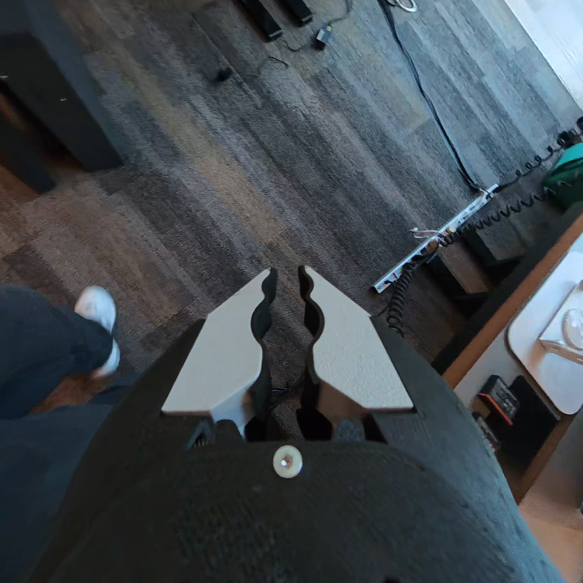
**Which is the more distant of the tabletop at (473, 388) and the spot at (558, 51)?**
the spot at (558, 51)

**Distance of the tabletop at (473, 388) relative to the power strip at (432, 240)?**
0.96 meters

**Tell me the distance between the camera and the power strip at (432, 240).**
1.13 meters

